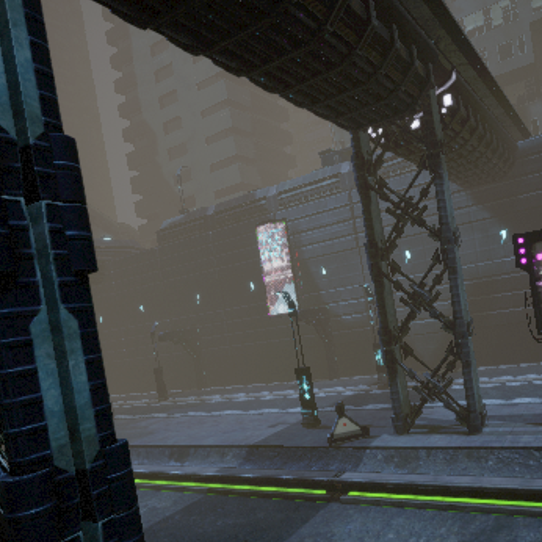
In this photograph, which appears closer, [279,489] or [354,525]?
[354,525]

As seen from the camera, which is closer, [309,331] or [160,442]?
[160,442]

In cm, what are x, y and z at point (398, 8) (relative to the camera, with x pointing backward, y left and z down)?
(-1263, -315, -627)

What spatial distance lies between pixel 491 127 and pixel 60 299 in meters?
21.4

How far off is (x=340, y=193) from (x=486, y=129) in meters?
13.5

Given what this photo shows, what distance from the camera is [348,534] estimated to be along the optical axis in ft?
39.3

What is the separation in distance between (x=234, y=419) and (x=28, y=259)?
70.5 ft

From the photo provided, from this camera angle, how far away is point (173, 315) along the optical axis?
42.3 m

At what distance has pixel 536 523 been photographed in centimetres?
1061

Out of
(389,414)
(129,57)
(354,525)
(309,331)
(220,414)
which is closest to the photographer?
(354,525)

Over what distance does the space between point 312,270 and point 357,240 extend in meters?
4.00

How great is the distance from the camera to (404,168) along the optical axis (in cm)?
3072

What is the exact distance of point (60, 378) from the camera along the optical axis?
15.8 feet

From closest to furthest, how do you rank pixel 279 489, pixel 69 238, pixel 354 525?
pixel 69 238, pixel 354 525, pixel 279 489

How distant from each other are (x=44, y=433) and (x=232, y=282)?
34064 millimetres

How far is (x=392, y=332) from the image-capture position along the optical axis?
16.9 meters

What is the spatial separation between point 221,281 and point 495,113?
23.1 m

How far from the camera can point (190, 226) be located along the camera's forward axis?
41527mm

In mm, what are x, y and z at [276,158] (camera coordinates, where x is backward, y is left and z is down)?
(-62242, -939, -13087)

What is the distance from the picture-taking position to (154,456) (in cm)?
2161

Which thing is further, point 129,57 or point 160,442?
point 129,57

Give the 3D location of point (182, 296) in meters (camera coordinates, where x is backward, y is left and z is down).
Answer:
(-41.64, 7.00, 2.30)

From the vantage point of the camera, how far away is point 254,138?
203 ft
